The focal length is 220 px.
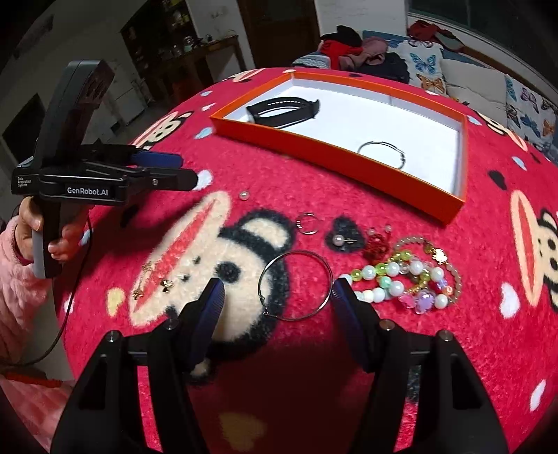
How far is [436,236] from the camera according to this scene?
13.7 centimetres

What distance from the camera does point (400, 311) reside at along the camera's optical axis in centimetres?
11.4

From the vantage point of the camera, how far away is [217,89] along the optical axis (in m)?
0.43

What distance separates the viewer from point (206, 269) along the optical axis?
6.06 inches

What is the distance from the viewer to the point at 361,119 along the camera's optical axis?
9.08 inches

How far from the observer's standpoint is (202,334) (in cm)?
8.1

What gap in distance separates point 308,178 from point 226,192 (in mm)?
78

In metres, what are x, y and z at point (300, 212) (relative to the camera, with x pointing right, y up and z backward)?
(0.017, 0.012, -0.169)

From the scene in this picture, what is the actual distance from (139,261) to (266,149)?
17.8cm

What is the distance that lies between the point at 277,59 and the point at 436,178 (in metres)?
2.59

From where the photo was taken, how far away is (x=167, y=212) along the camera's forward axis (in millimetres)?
201

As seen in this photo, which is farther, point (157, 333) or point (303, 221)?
point (303, 221)

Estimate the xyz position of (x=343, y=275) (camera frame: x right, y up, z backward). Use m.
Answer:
(0.042, -0.031, -0.134)

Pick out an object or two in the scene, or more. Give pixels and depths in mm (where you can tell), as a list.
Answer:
- single pearl (244, 195): 190 mm
- gold chain (138, 293)
- wooden cabinet (179, 48)
- large silver hoop (296, 285)
- black smart band (282, 108)
- thin silver hoop (381, 154)

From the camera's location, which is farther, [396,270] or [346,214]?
[346,214]

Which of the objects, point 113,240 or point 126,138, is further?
point 126,138

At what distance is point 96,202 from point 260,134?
0.561 feet

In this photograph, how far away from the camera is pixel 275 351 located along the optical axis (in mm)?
113
